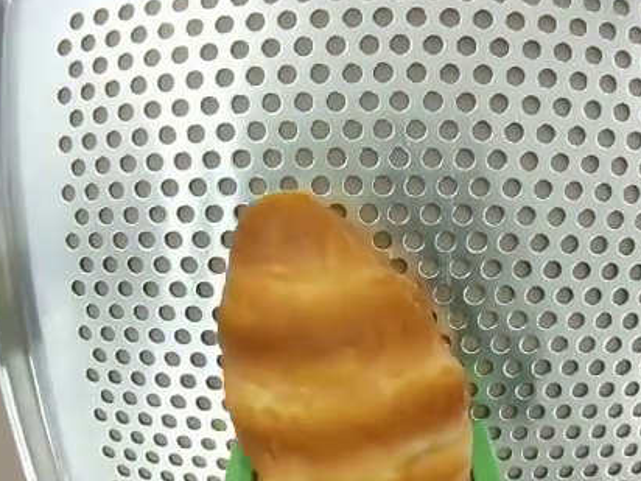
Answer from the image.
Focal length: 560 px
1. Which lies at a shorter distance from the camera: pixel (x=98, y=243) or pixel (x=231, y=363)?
pixel (x=231, y=363)
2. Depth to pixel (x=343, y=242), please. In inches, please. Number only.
4.5
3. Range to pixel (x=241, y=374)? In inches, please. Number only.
4.4
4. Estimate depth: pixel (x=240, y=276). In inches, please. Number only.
4.5
